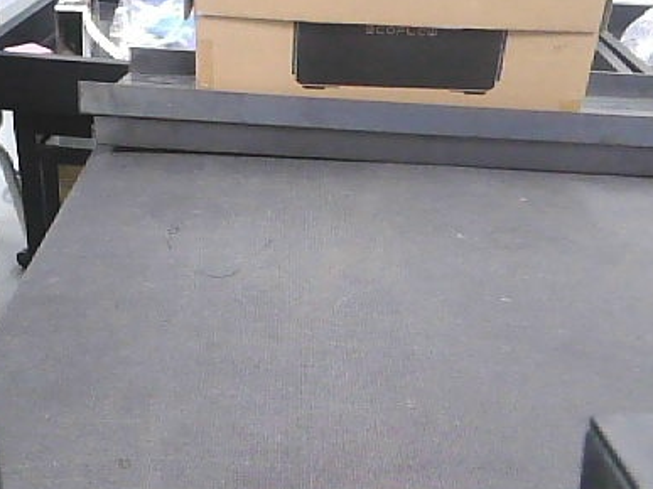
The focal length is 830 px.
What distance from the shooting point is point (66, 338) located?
64.8cm

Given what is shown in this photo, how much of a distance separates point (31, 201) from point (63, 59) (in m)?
0.328

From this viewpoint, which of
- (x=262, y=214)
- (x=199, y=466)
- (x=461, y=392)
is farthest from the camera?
(x=262, y=214)

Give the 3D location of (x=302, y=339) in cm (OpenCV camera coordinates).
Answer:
(-1.9, 7.7, 67.0)

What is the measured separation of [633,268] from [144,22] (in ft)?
3.081

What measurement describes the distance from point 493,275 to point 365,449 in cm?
26.9

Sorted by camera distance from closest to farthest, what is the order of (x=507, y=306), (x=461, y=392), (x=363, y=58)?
(x=461, y=392) → (x=507, y=306) → (x=363, y=58)

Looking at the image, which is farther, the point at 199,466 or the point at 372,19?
the point at 372,19

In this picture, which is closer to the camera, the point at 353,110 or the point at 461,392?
the point at 461,392

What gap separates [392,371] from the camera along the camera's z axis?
2.115ft

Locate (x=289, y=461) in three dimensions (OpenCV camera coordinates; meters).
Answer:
(-0.025, 0.144, 0.555)

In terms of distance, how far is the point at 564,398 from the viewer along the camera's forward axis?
638 mm

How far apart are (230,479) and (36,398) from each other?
0.159 meters

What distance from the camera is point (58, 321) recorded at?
667 millimetres

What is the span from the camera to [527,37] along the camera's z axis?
93.6cm

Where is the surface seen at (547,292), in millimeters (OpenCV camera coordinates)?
(198, 43, 762)

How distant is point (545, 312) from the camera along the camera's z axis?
735 mm

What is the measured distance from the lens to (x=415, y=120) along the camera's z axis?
0.937 m

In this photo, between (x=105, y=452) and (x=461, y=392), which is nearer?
(x=105, y=452)

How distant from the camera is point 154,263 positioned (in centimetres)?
75.1

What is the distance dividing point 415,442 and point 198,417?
15.2 centimetres

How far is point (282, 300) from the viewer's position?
28.16 inches

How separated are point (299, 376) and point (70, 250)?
27.3 cm
